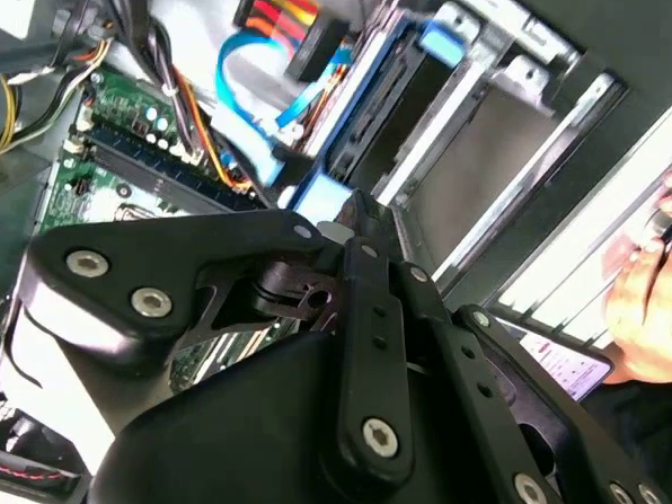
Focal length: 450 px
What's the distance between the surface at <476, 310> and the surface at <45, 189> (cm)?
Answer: 36.5
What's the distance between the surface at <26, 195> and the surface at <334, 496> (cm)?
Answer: 36.7
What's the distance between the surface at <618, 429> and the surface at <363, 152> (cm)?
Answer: 56.1
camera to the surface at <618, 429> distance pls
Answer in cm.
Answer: 55.4
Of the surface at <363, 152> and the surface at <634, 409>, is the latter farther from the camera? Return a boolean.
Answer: True
